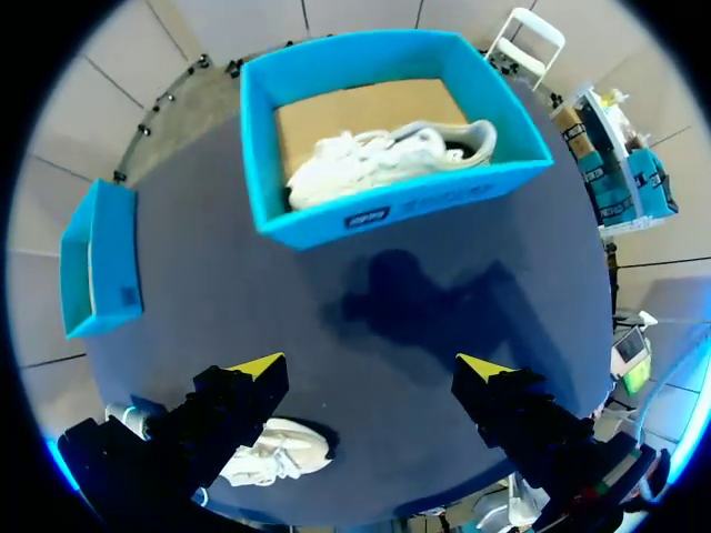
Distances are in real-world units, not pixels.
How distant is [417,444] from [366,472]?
117 millimetres

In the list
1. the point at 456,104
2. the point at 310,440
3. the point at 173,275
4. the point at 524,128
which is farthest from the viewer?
the point at 456,104

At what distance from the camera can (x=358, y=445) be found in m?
0.328

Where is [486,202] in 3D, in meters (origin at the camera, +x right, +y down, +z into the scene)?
(0.196, -0.121, 0.354)

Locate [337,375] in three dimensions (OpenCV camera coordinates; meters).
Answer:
(-0.053, 0.158, 0.333)

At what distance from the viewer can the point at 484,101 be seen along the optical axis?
284 millimetres

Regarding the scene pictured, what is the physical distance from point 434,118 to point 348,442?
1.986ft

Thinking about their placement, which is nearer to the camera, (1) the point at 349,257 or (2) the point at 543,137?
(1) the point at 349,257

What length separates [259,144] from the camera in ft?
0.760

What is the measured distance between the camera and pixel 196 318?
12.81 inches

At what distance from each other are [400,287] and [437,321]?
0.079 m

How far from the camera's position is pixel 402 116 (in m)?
0.353

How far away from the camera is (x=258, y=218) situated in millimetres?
201

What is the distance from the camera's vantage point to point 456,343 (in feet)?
1.125

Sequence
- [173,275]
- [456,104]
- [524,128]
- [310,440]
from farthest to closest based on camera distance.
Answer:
1. [456,104]
2. [173,275]
3. [310,440]
4. [524,128]

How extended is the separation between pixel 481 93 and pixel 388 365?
0.481 meters

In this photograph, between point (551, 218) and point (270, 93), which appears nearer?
point (270, 93)

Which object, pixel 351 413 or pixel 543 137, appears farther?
pixel 543 137

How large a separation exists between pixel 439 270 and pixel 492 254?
3.99 inches

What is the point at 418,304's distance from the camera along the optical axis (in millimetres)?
343

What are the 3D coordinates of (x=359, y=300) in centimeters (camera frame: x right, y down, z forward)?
(-1.8, 4.0, 34.0)

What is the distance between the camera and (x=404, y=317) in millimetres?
341

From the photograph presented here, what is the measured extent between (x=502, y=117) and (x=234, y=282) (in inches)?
19.97
